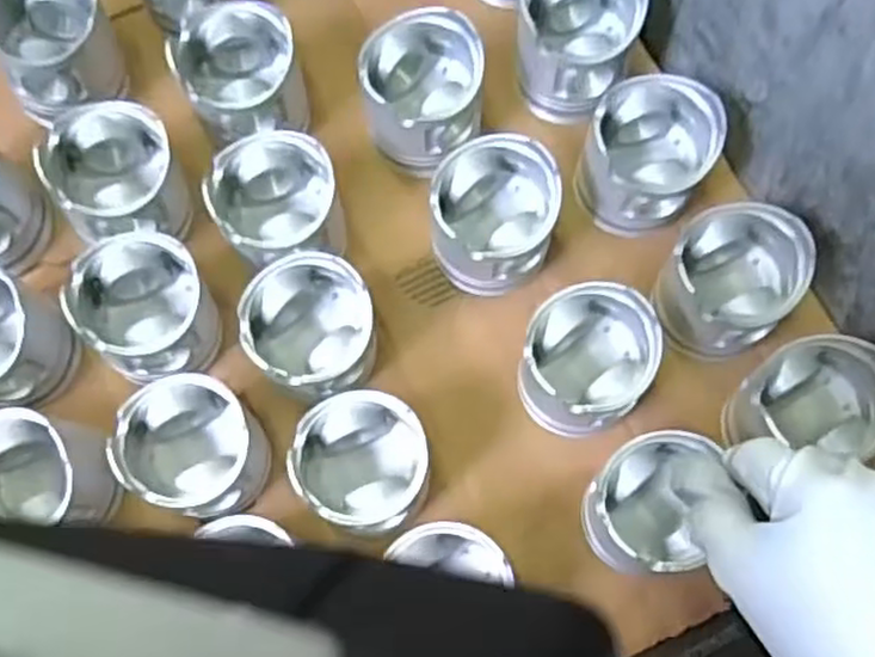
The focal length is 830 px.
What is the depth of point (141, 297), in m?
0.580
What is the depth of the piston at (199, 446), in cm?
60.4
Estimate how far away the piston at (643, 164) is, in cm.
62.5
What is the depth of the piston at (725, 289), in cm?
60.3
